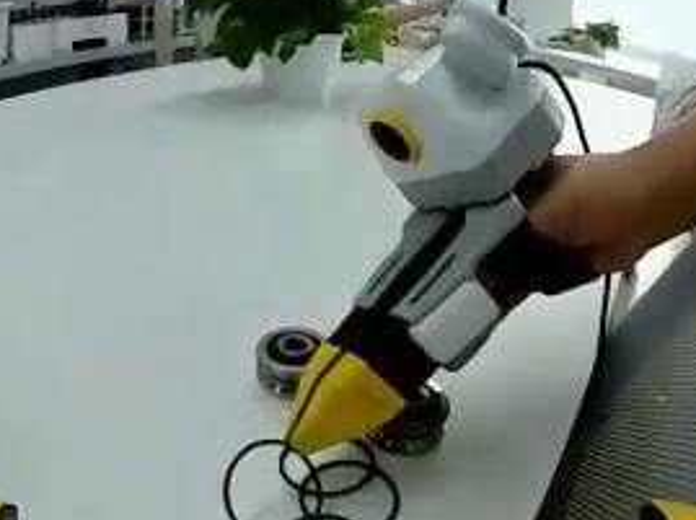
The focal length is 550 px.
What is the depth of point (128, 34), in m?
2.600
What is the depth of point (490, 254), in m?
0.208
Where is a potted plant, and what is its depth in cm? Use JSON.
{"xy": [291, 9], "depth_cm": 83.8}
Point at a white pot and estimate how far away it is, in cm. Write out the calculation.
Location: (301, 78)
Edges: (269, 89), (340, 62)
Size in the image = √((340 − 269)² + (89 − 62)²) = 76 px
Physical size ≈ 13.3 cm
Distance = focal length × physical size / size in the image = 550 × 13.3 / 76 = 96.2 cm
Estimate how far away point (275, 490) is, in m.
0.229
